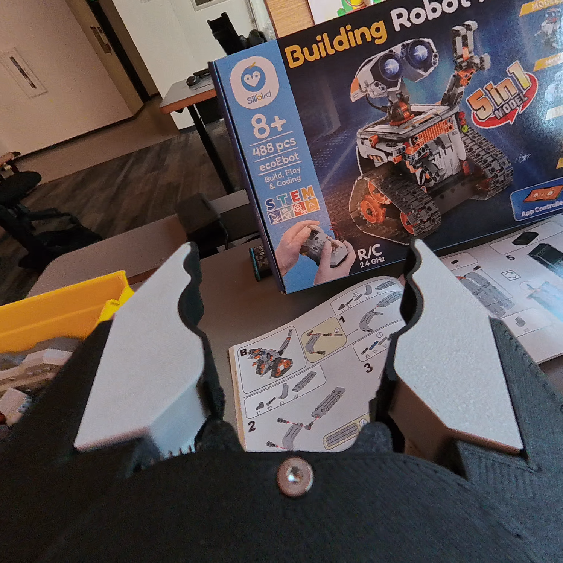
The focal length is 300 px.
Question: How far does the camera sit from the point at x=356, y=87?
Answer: About 25.3 centimeters

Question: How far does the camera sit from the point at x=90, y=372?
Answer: About 7.8 centimeters

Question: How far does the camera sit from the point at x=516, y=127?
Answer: About 24.0 centimeters

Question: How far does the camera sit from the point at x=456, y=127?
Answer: About 24.7 centimeters

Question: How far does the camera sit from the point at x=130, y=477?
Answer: About 5.5 centimeters

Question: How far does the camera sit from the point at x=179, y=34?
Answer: About 347.9 centimeters

